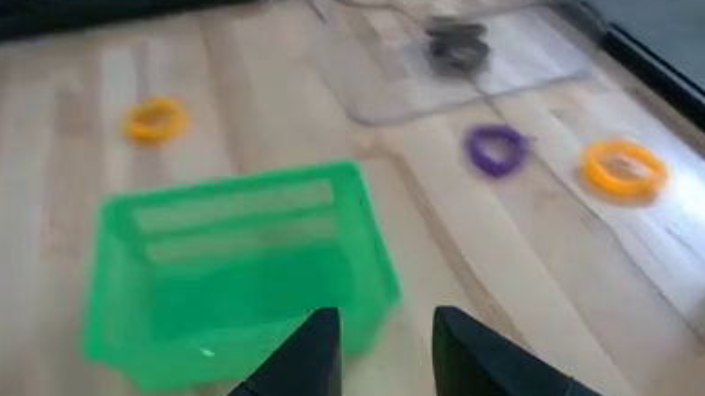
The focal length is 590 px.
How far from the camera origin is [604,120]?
0.48 m

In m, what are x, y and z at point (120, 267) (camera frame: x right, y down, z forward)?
(-0.131, 0.040, 0.329)

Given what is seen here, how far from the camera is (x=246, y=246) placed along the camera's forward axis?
375 millimetres

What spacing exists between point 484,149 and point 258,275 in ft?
0.65

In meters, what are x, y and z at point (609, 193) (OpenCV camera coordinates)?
(0.180, -0.003, 0.416)

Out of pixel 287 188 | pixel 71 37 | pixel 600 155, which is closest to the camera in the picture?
pixel 287 188

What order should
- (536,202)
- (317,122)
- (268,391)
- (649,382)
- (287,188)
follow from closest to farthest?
1. (268,391)
2. (649,382)
3. (287,188)
4. (536,202)
5. (317,122)

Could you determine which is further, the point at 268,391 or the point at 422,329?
the point at 422,329

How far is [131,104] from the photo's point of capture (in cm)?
51.7

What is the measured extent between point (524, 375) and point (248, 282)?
30.0 centimetres

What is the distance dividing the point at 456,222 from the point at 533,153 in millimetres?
98

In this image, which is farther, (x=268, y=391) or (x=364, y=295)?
(x=364, y=295)

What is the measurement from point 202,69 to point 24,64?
0.18m

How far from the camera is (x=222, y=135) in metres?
0.48

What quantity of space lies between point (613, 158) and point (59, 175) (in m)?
0.41

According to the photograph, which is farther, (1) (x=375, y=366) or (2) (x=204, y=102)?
(2) (x=204, y=102)

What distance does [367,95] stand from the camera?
50.7cm

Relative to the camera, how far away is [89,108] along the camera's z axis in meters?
0.51

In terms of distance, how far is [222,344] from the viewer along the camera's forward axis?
0.902 feet

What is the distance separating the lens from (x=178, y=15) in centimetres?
64.0

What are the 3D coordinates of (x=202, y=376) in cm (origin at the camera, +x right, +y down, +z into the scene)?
(-7.8, 9.3, 30.1)

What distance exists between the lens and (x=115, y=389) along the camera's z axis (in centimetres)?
31.1

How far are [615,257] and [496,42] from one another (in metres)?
0.20
